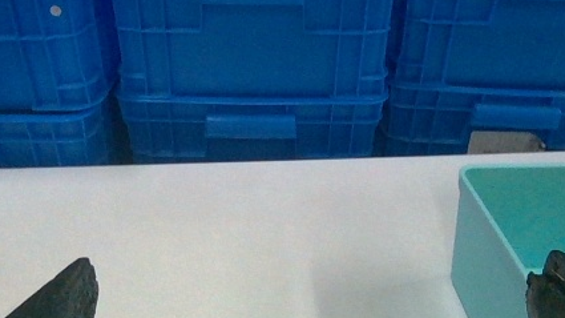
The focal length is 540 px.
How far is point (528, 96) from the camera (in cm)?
64.3
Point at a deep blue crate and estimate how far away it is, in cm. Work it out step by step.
Position in the image: (282, 23)
Edges: (113, 0), (391, 0)
Apparent size = 391 - 113 = 278 px
Physical size ~ 28.6 cm
Depth = focal length * physical size / apparent size = 540 * 28.6 / 278 = 55.6 cm
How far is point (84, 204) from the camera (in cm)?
52.4
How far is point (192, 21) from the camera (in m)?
0.56
